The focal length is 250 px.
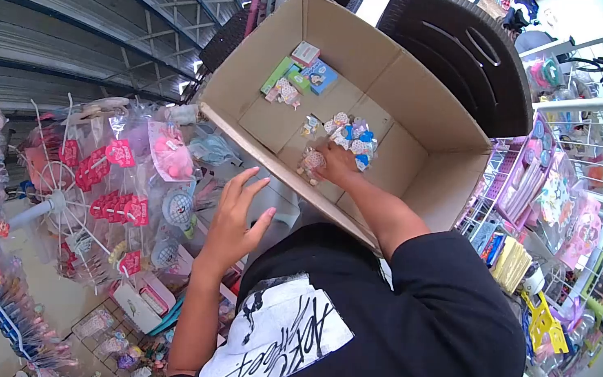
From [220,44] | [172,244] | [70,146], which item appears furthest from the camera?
[220,44]

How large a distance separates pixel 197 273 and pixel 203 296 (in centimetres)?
3.9

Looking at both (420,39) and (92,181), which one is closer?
(92,181)

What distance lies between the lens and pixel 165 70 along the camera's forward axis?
3.005 ft

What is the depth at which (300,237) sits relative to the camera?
0.720 m

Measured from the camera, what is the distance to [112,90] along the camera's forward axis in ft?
2.256

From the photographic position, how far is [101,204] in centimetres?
30.5

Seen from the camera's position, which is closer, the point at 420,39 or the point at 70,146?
the point at 70,146

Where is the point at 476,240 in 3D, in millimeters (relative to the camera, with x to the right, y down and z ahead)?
(370, 111, 426)

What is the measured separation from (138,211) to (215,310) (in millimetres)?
202

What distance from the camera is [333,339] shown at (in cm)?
20.2

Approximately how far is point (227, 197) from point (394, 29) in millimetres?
480

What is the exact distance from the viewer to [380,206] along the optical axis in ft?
1.489

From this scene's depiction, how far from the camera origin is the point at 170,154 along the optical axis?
0.373 metres

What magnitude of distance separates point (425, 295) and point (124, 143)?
0.436m

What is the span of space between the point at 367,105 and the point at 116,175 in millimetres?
686

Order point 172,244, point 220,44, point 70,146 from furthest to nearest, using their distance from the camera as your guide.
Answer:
1. point 220,44
2. point 172,244
3. point 70,146

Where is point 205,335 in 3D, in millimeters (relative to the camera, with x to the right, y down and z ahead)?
(-149, 242, 336)

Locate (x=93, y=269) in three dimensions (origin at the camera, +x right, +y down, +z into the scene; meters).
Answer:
(-0.382, 0.158, 0.330)

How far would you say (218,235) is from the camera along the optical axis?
36.2cm

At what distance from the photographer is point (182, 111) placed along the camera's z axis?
1.849 feet

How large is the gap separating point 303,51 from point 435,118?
16.12 inches

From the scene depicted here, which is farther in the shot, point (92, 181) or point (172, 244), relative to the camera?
point (172, 244)
